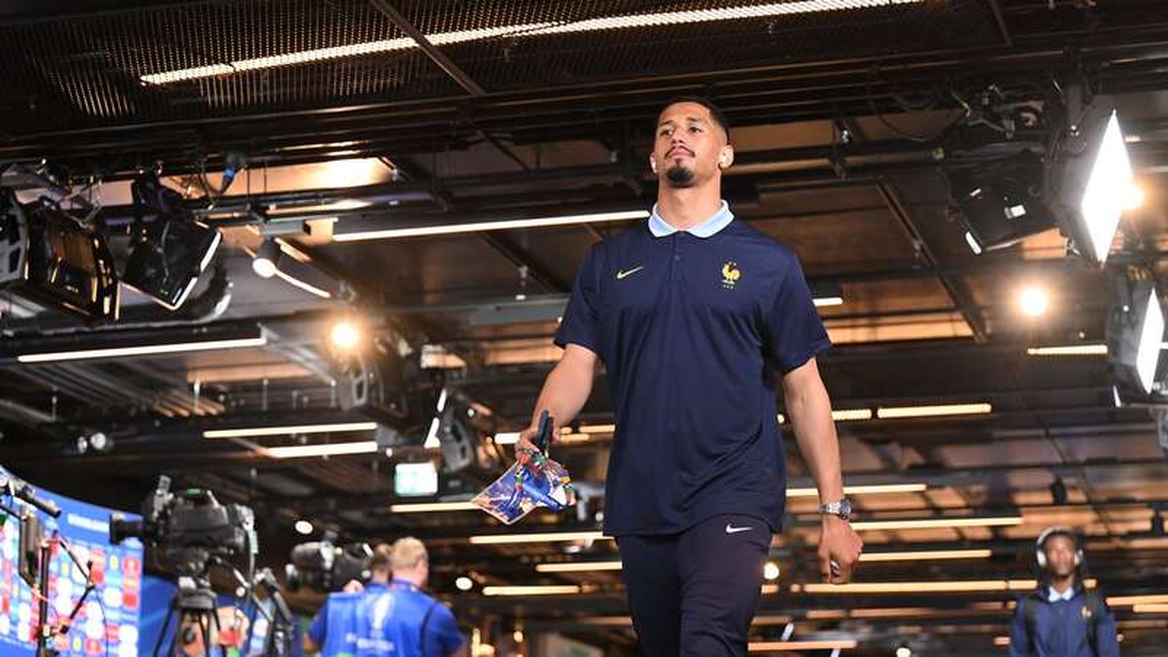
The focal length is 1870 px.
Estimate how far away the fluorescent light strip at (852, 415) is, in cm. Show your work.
Opposite edges: (832, 416), (872, 414)
Physical span ≈ 27.3 cm
Apparent span = √((872 − 832)² + (416 − 414)²) = 40 px
Distance from the camera = focal length × physical span / apparent span = 1870 × 27.3 / 40 = 1276.3 cm
